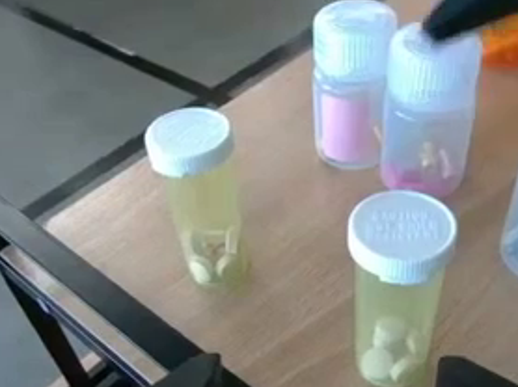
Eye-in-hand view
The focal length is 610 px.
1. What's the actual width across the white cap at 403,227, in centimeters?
It measures about 2.6cm.
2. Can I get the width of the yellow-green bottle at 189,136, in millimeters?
22mm wide.
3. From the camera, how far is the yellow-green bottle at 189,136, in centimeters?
Somewhere near 18.5cm.
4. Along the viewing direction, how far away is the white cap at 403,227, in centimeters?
15.0cm or so.
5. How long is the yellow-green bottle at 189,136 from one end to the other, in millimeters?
It measures roughly 63mm.
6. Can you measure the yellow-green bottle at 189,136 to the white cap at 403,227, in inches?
About 3.0in.
